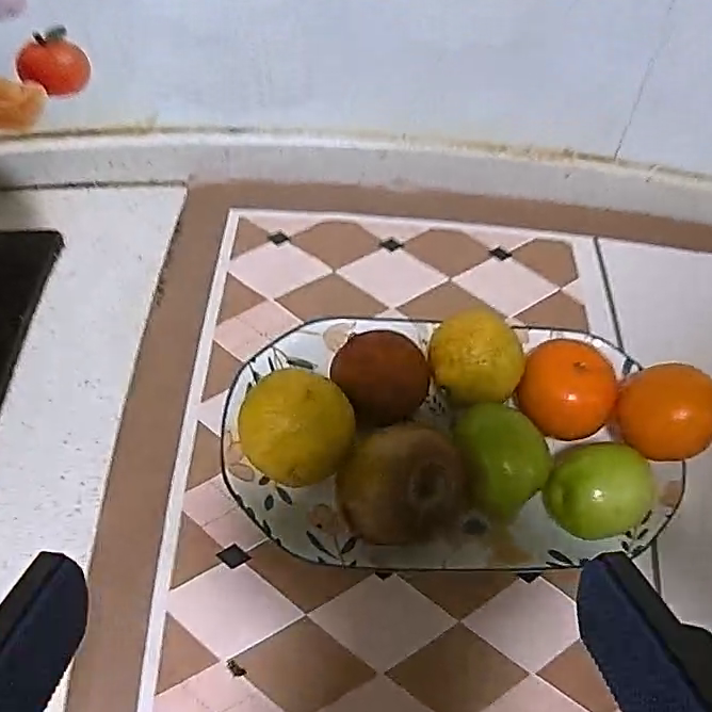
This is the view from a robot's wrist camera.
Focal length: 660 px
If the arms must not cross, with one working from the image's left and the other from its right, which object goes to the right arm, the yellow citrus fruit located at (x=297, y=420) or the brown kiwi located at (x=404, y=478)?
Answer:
the brown kiwi
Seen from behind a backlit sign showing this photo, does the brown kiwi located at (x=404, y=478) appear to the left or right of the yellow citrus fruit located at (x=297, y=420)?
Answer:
left
